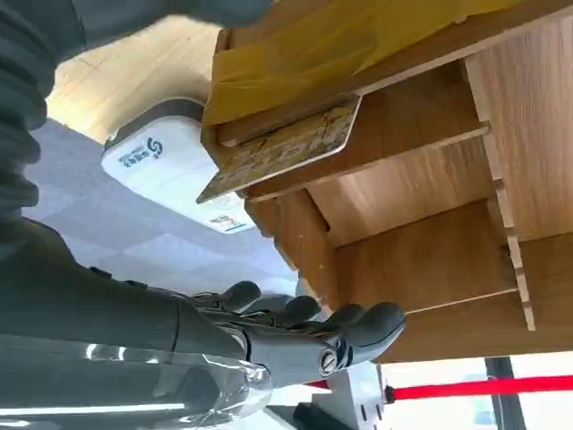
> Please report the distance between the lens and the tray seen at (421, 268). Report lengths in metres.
0.212 metres
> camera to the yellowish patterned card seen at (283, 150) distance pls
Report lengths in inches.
4.9 inches
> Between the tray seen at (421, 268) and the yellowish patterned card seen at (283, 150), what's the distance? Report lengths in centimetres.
12.6 centimetres
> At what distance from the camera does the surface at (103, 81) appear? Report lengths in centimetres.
22.0 centimetres
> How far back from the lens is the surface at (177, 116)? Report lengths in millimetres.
215 millimetres
